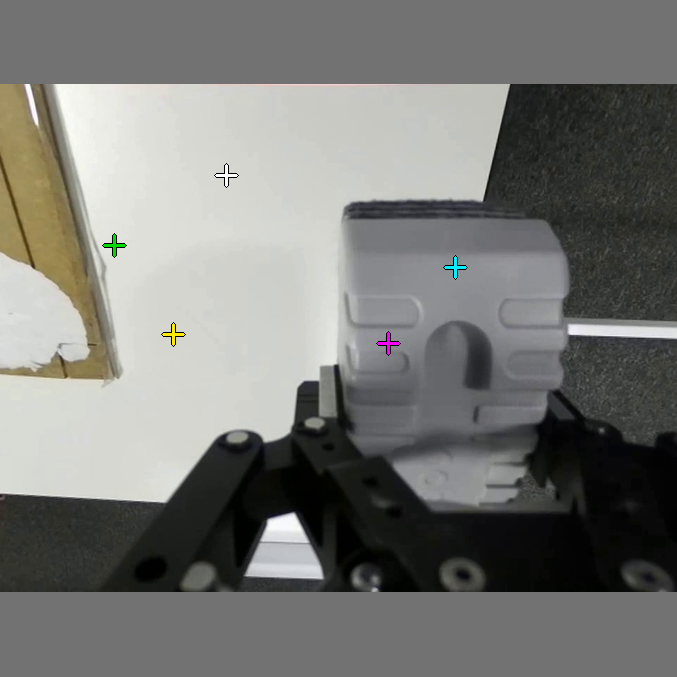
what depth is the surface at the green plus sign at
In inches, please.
Approximately 9.8in

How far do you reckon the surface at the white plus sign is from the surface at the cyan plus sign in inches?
Approximately 5.6in

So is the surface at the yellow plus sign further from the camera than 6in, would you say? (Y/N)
Y

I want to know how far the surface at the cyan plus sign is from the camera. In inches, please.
Approximately 4.9in

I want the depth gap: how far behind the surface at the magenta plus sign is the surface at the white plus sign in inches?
Approximately 3.9in

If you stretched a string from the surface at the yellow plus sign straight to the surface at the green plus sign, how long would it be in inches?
Approximately 2.2in

